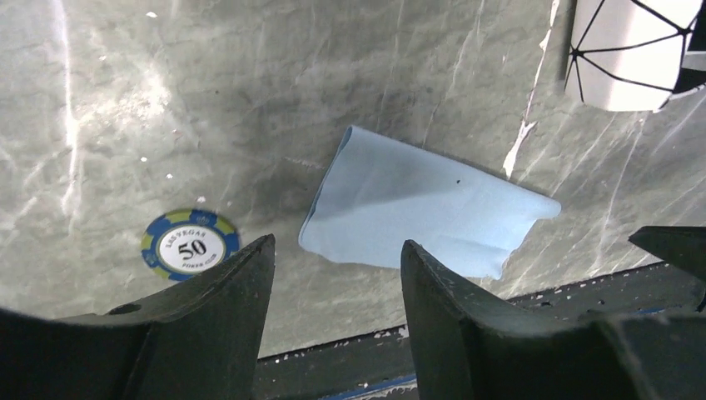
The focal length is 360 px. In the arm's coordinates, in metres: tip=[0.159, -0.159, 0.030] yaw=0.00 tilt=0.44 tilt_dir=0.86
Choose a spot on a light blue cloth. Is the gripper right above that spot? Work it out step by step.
Light blue cloth: pixel (398, 195)
Where the gripper would land: (324, 213)
Error right in the image ≈ 0.036 m
Error up in the image ≈ 0.005 m
Image right, in the arm's axes = (cos(yaw), sin(yaw)) = (cos(0.00), sin(0.00)) = (1.000, 0.000)
Image up, in the arm's axes = (-sin(yaw), cos(yaw)) = (0.000, 1.000)
Move = error right * image right + error up * image up = 0.036 * (1.000, 0.000) + 0.005 * (0.000, 1.000) = (0.036, 0.005) m
Goal = tip + move = (0.159, -0.159) + (0.036, 0.005) = (0.195, -0.154) m
Length of the move = sqrt(0.036^2 + 0.005^2) = 0.036 m
Lined up (within 0.02 m)? 0.036 >= 0.02, so no
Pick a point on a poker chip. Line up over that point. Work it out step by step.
Poker chip: pixel (190, 237)
Where the gripper would land: (324, 213)
Error right in the image ≈ -0.060 m
Error up in the image ≈ -0.002 m
Image right, in the arm's axes = (cos(yaw), sin(yaw)) = (cos(0.00), sin(0.00)) = (1.000, 0.000)
Image up, in the arm's axes = (-sin(yaw), cos(yaw)) = (0.000, 1.000)
Move = error right * image right + error up * image up = -0.060 * (1.000, 0.000) + (-0.002) * (0.000, 1.000) = (-0.060, -0.002) m
Goal = tip + move = (0.159, -0.159) + (-0.060, -0.002) = (0.099, -0.161) m
Length of the move = sqrt((-0.060)^2 + (-0.002)^2) = 0.060 m
Lined up already (within 0.02 m)? 0.060 >= 0.02, so no
